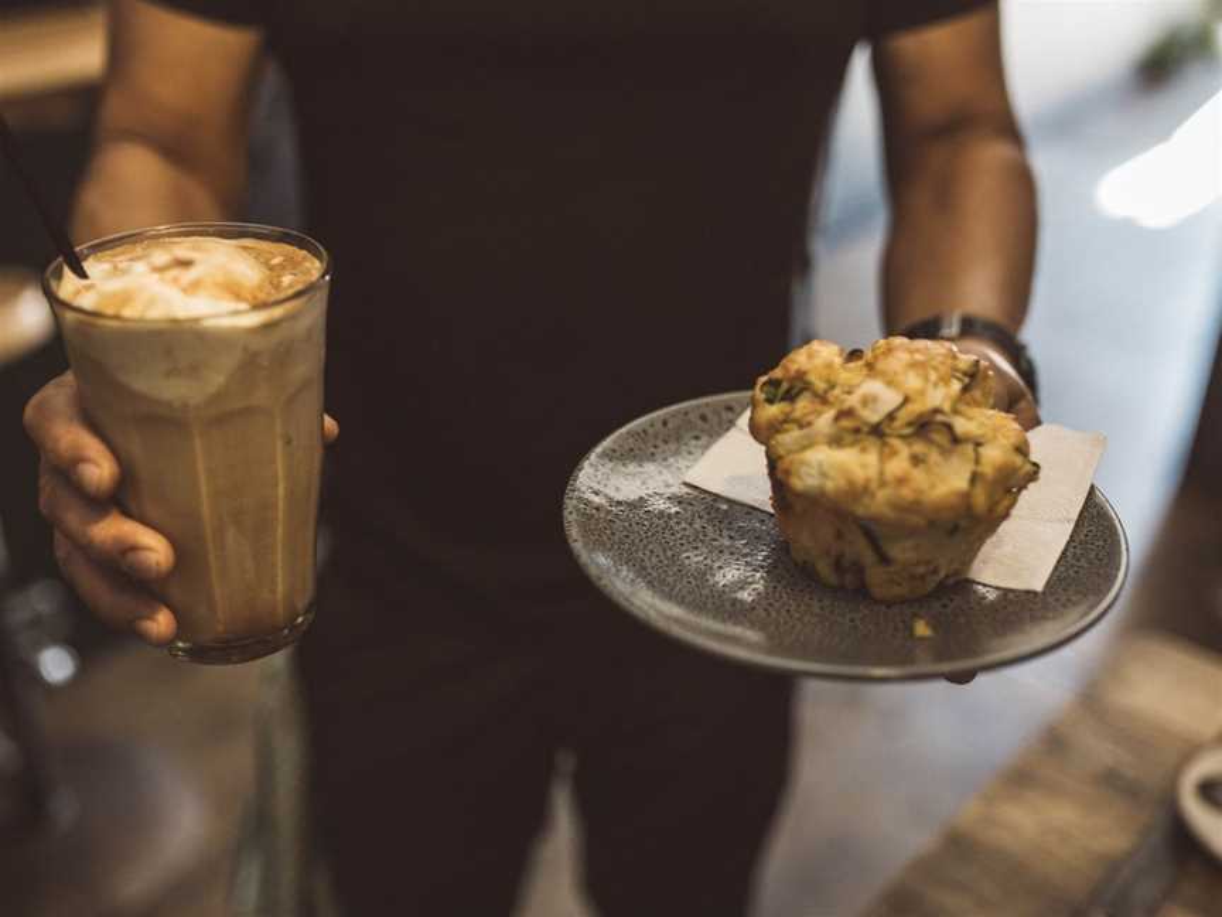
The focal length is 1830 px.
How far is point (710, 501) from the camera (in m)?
0.623
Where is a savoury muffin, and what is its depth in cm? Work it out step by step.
Location: (887, 462)
Endpoints: (757, 385), (997, 524)
Span in pixels = √((997 − 757)² + (524 − 385)²) = 277 px
Physical span ≈ 9.1 cm
Depth = focal length × physical span ÷ span in pixels = 1830 × 9.1 ÷ 277 = 60.1 cm
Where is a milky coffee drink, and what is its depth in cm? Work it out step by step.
Location: (211, 415)
Endpoints: (177, 228), (253, 657)
Span in pixels = √((253 − 177)² + (657 − 228)²) = 436 px
Physical span ≈ 13.8 cm
Depth = focal length × physical span ÷ span in pixels = 1830 × 13.8 ÷ 436 = 57.9 cm
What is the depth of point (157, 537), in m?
0.581
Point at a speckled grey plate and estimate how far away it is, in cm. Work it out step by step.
Location: (777, 600)
Endpoints: (565, 515), (1078, 634)
Span in pixels = √((1078 − 565)² + (634 − 515)²) = 527 px
Physical span ≈ 16.9 cm
Depth = focal length × physical span ÷ span in pixels = 1830 × 16.9 ÷ 527 = 58.7 cm
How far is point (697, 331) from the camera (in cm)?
87.5
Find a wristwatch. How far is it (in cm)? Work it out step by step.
Location: (983, 331)
Endpoints: (917, 321), (1034, 364)
Span in pixels = √((1034 − 917)² + (364 − 321)²) = 125 px
Physical span ≈ 5.0 cm
Depth = focal length × physical span ÷ span in pixels = 1830 × 5.0 ÷ 125 = 73.2 cm
